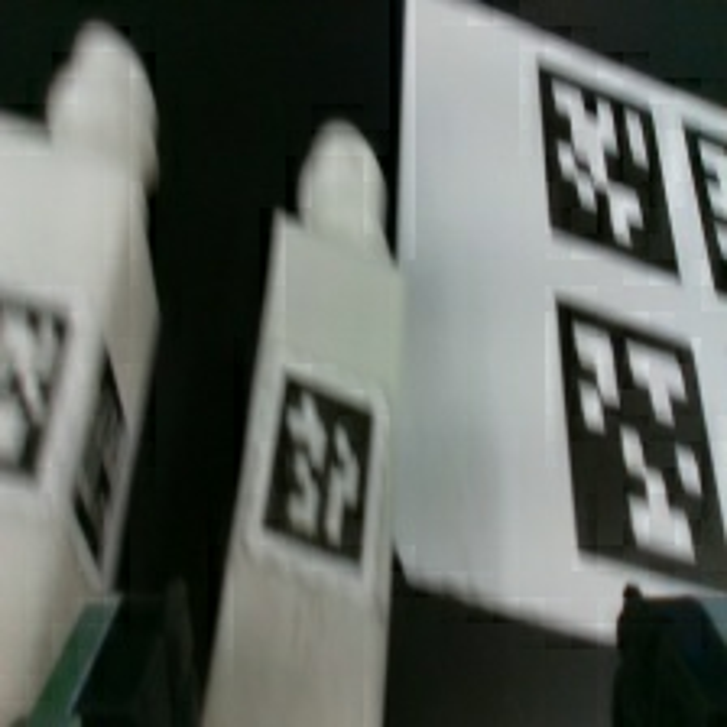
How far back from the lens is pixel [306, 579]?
9.6cm, roughly.
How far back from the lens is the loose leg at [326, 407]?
10.7cm, roughly.
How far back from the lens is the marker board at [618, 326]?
17.0cm, roughly.
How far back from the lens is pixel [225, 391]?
13.8cm, roughly.
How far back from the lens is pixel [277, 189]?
16.1cm, roughly.
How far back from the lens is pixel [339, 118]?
17.4cm, roughly.
